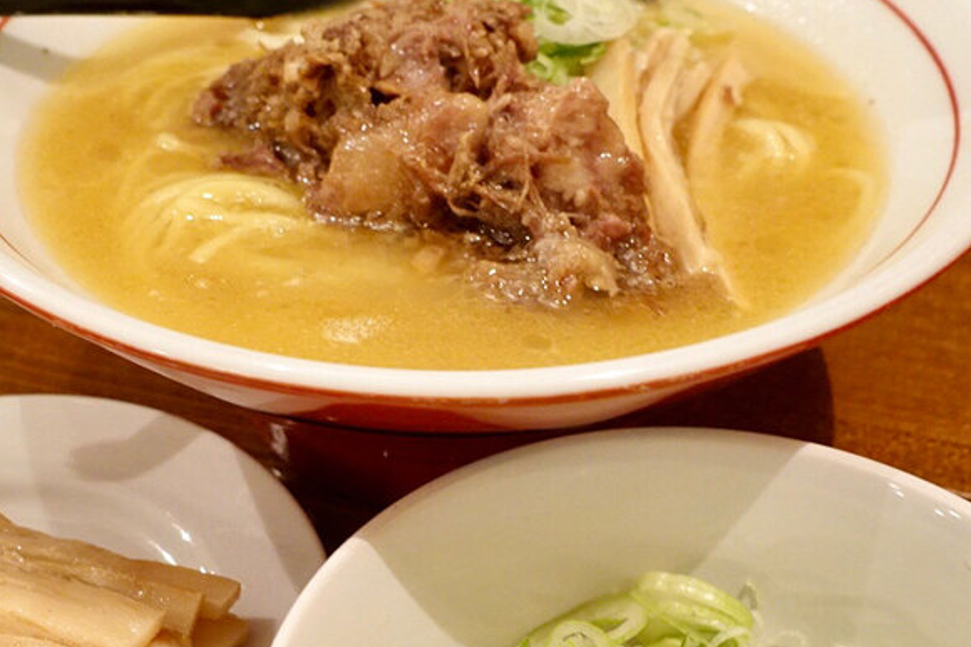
how far away is the shredded beef topping at (451, 143) from the camera in this shot
=> 0.344m
